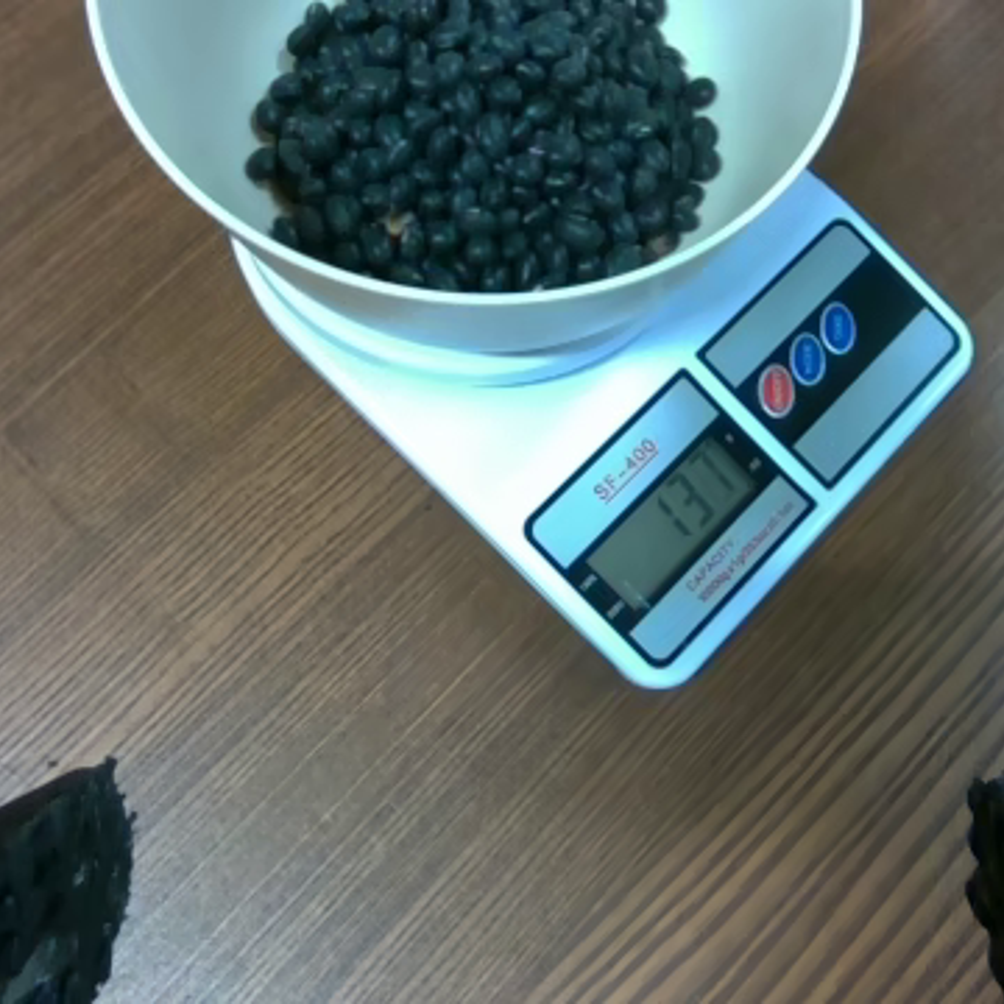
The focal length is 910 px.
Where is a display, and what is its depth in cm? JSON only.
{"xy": [701, 492], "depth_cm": 25.9}
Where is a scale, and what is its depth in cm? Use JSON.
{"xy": [653, 455], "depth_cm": 25.8}
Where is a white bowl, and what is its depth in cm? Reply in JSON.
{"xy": [193, 57], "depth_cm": 22.1}
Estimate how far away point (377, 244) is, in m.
0.230
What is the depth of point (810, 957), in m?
0.251
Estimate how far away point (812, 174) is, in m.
0.282
